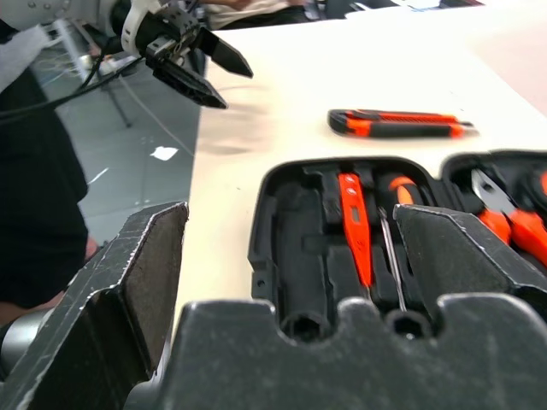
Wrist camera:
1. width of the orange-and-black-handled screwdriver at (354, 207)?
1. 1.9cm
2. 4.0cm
1
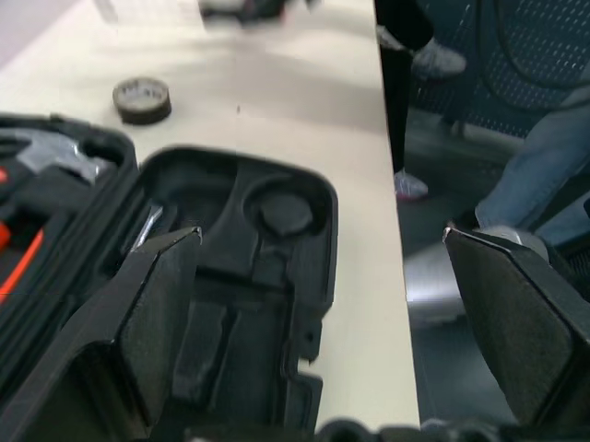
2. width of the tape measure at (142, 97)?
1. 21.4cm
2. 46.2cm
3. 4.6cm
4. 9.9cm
3
